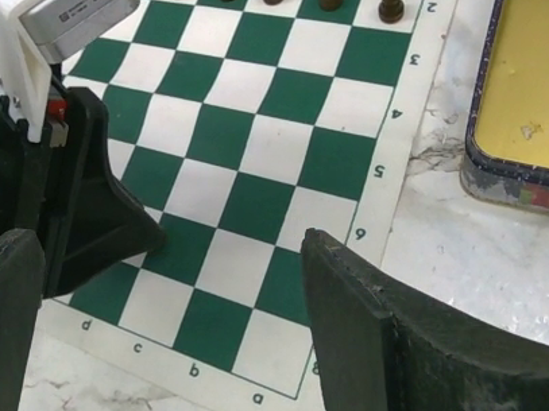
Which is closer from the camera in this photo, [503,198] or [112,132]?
[503,198]

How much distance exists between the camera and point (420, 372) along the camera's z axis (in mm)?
77

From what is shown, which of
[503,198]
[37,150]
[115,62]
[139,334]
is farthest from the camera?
[115,62]

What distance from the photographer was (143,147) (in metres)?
0.375

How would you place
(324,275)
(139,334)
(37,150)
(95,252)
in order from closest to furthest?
1. (324,275)
2. (37,150)
3. (95,252)
4. (139,334)

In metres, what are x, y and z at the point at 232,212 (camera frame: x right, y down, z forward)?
(-0.026, 0.004, 0.349)

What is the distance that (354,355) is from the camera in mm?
106

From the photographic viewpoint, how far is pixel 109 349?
1.114 ft

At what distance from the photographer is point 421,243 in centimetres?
32.4

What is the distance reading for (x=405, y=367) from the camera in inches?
3.22

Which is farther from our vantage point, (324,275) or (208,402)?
(208,402)

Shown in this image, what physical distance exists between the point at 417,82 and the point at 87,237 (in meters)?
0.208

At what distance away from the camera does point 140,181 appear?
1.209ft

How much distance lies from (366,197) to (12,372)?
243 mm

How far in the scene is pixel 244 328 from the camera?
0.328m

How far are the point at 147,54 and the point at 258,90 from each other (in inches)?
3.50

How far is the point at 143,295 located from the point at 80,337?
0.047 m

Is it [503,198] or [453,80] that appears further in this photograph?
[453,80]

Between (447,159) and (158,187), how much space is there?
169 millimetres

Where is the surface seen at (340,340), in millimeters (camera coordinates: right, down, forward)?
(12, 25, 115)

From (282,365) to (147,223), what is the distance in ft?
0.341

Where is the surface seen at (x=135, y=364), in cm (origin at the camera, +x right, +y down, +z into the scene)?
(-8.0, 9.1, 33.3)

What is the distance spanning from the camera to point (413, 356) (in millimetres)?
79
